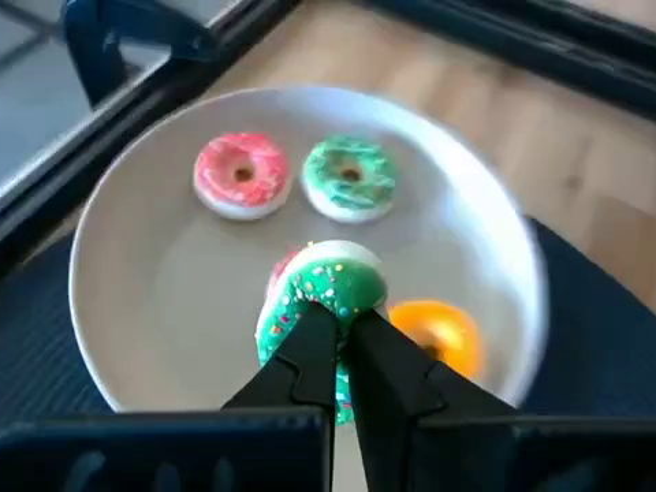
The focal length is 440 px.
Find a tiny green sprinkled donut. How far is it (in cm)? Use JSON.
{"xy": [349, 171], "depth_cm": 22.8}
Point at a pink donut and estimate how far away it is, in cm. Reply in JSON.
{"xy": [242, 183], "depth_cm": 22.1}
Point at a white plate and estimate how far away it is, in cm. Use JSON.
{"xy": [172, 264], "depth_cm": 20.7}
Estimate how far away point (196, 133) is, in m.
0.229
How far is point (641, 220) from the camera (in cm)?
25.5
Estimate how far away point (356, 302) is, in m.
0.100
